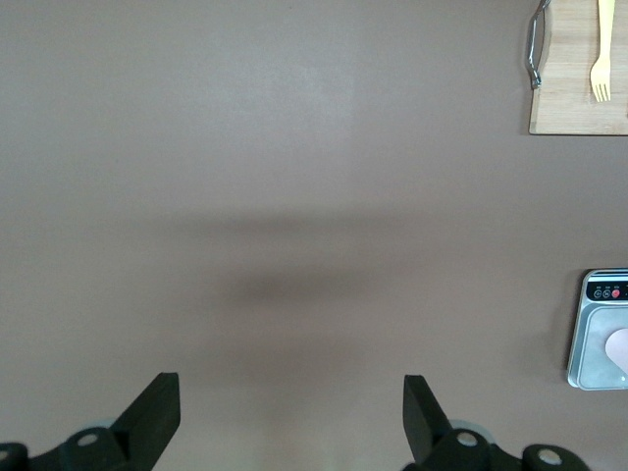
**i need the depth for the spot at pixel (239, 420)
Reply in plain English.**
Estimated at 61.5 centimetres.

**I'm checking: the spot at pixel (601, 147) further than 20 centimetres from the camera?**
yes

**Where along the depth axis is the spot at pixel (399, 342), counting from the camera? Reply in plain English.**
Its depth is about 59.6 centimetres.

